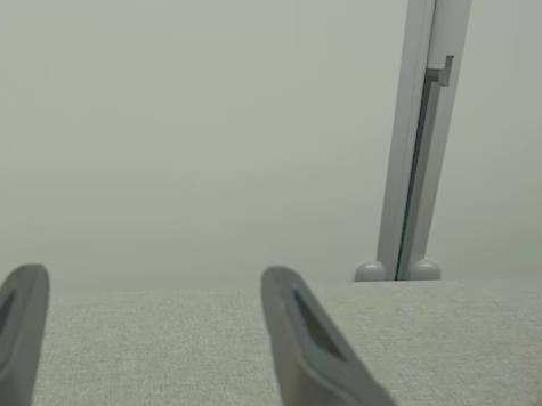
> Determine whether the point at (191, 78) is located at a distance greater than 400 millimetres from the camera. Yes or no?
Yes.
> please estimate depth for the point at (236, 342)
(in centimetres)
That's 36.2 centimetres.
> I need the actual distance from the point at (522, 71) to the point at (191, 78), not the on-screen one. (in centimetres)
Roughly 37.9 centimetres in a straight line.
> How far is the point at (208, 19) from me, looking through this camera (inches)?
That's 24.9 inches.
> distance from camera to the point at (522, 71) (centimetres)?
It's roughly 70.4 centimetres from the lens.
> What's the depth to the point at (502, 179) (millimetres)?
752 millimetres.
